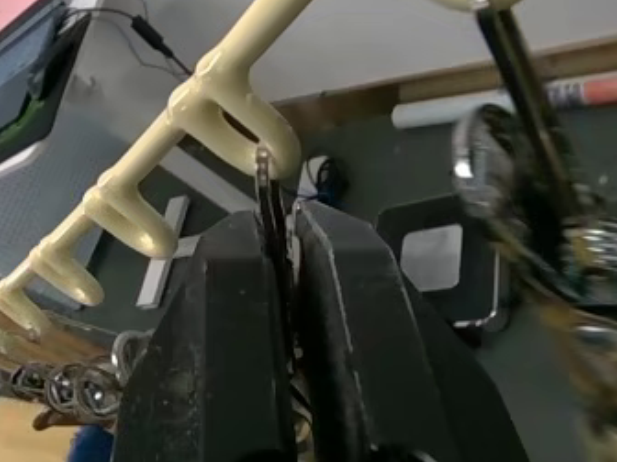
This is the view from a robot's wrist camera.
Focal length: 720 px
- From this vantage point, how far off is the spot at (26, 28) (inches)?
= 45.9
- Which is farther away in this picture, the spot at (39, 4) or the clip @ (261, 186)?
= spot at (39, 4)
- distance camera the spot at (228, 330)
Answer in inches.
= 2.8
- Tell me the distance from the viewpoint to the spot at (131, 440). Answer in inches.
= 2.6
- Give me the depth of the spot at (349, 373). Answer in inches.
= 2.7
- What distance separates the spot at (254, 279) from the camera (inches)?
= 3.0
